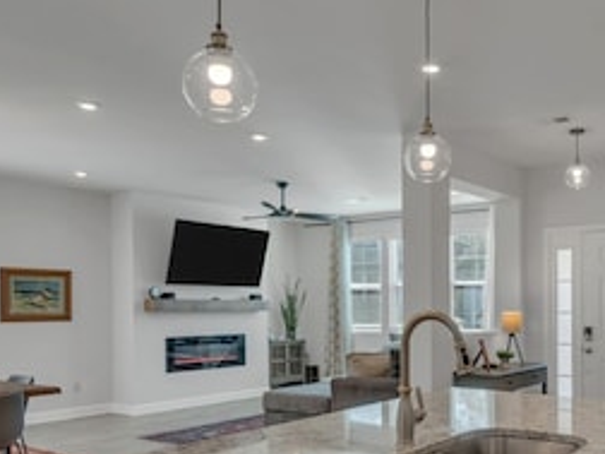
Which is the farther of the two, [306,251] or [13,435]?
[306,251]

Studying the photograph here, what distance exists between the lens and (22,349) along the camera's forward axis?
26.1 ft

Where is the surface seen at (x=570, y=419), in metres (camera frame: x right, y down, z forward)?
(0.93, 0.66, 2.11)

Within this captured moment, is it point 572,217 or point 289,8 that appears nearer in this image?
point 289,8

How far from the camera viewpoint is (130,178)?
7.96 m

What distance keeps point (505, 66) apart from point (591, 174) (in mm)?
2793

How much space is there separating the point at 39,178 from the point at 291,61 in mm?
4914

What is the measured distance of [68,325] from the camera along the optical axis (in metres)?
8.37

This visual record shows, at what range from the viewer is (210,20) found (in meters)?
3.60

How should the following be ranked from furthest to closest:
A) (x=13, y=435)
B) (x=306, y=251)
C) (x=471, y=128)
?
(x=306, y=251) → (x=471, y=128) → (x=13, y=435)

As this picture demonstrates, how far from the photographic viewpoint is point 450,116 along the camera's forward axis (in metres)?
5.02

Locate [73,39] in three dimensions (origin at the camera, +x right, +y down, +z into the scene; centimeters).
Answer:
(-113, -93, 398)

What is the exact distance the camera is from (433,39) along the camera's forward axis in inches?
144

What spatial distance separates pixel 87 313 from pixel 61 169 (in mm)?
1910

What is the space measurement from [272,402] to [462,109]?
110 inches

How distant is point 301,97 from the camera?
15.5 feet

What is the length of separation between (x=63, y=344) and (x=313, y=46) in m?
5.77

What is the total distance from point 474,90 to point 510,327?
257cm

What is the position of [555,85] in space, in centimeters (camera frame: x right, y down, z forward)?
(163, -90, 421)

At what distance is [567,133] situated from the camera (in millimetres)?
5260

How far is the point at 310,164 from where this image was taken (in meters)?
6.83

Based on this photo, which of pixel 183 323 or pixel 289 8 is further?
pixel 183 323

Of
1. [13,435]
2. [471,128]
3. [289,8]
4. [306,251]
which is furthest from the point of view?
[306,251]
